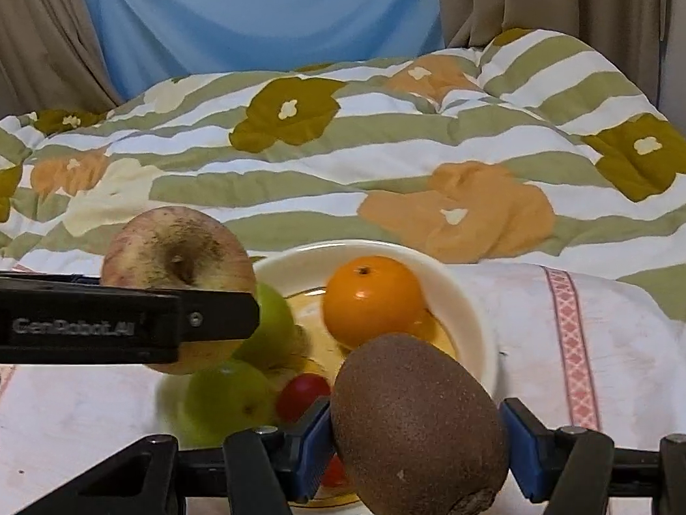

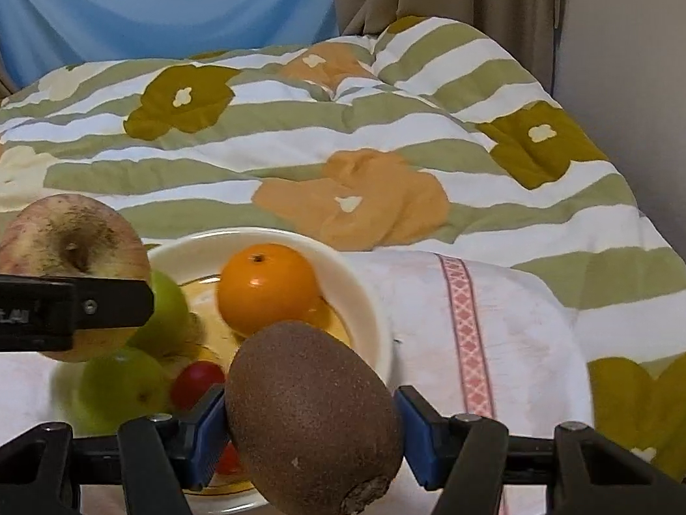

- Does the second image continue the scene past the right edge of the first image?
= yes
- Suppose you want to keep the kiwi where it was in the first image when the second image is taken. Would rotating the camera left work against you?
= no
